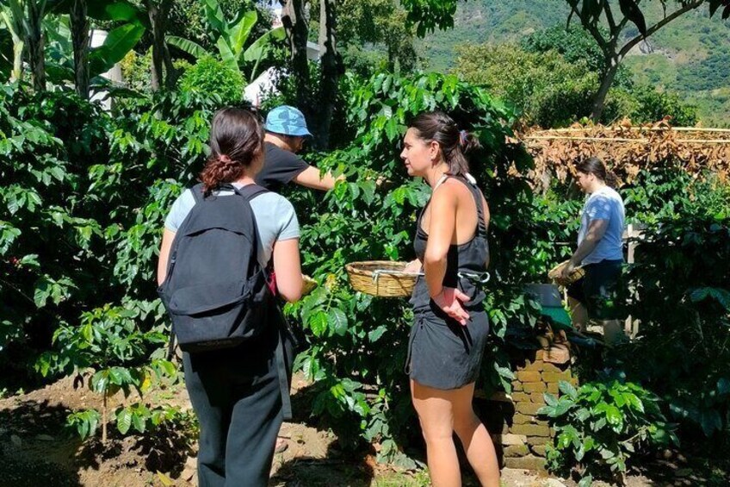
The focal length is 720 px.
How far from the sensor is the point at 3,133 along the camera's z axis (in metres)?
4.77

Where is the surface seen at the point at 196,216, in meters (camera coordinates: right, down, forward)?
(-0.59, -0.09, 2.52)

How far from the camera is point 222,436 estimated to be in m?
2.73

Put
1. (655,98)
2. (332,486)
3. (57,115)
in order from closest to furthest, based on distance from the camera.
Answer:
1. (332,486)
2. (57,115)
3. (655,98)

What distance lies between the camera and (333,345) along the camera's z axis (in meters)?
4.12

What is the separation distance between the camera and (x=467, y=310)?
123 inches

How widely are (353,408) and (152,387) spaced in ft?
6.06

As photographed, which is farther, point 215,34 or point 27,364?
point 215,34

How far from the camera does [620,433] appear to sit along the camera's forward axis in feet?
13.1

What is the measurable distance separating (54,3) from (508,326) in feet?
33.5

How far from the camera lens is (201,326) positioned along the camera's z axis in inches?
94.0

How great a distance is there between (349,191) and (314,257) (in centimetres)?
68

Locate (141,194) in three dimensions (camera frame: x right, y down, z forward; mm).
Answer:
(-1767, -388, 5672)

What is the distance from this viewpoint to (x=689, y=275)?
439 centimetres

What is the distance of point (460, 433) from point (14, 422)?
2.99m

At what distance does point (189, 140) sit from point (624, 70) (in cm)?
3866

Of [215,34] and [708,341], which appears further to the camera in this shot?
[215,34]

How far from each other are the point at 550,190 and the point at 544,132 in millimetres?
3152

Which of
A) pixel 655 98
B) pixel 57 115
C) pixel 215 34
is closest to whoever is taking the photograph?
pixel 57 115

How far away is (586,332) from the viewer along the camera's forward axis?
18.1 ft

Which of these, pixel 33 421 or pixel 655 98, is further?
pixel 655 98

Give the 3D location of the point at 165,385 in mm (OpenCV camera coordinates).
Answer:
(-1444, 1029, 5195)

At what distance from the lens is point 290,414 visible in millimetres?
2705
